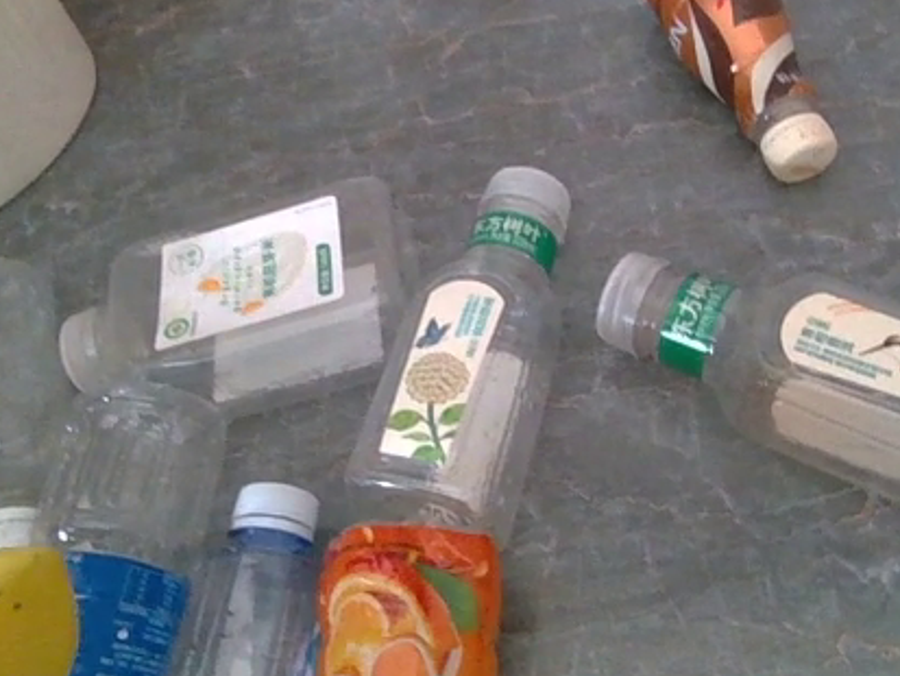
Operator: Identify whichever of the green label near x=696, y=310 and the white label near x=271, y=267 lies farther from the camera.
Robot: the white label
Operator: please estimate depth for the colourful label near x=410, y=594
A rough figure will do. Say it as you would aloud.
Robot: twenty-seven centimetres
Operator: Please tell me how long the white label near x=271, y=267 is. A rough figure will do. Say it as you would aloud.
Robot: nine centimetres
